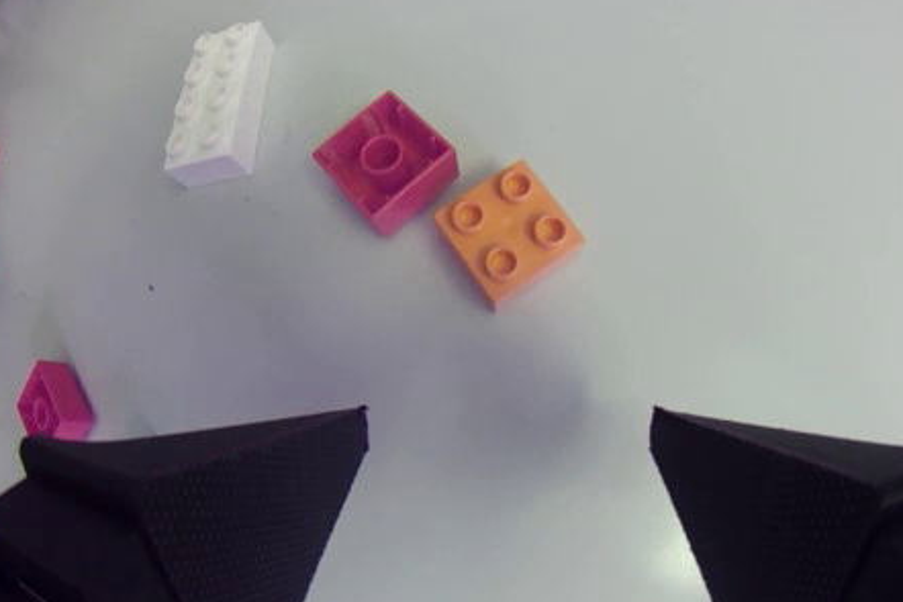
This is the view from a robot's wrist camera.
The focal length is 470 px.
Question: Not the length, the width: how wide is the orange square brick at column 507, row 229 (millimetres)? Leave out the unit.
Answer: 31

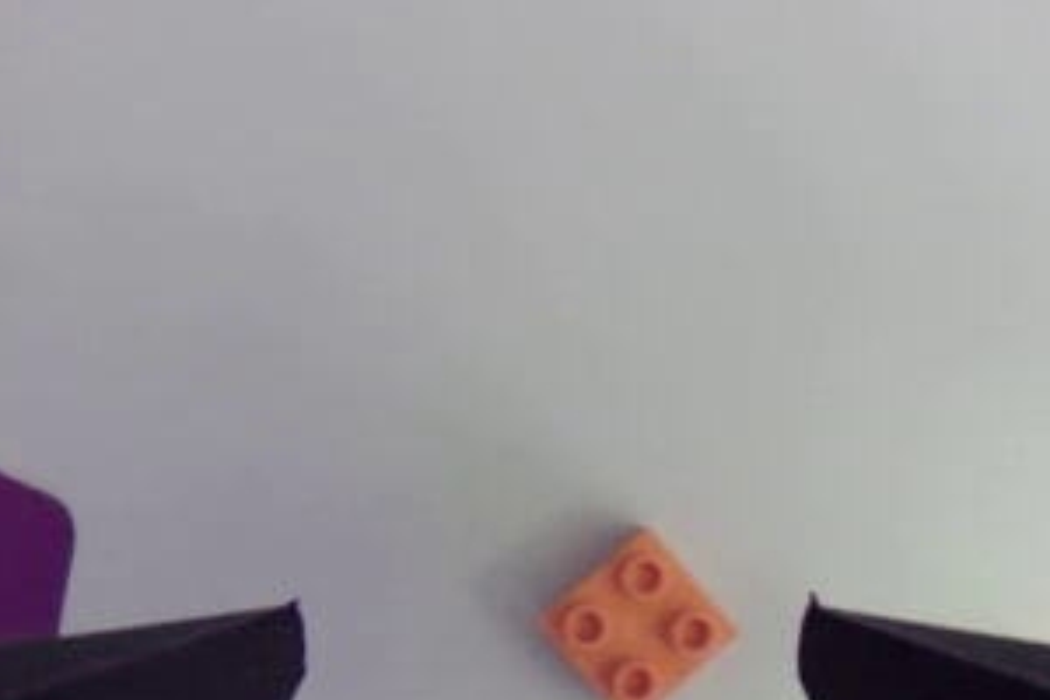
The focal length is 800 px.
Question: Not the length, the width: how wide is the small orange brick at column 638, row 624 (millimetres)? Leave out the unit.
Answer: 31

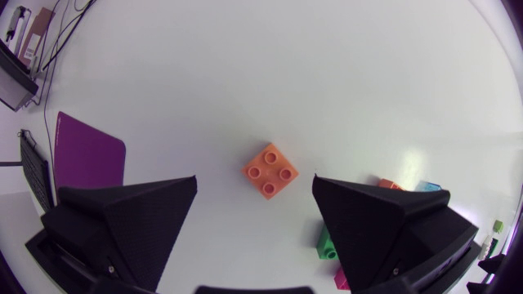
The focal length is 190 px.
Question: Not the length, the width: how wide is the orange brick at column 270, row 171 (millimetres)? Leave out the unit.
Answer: 31

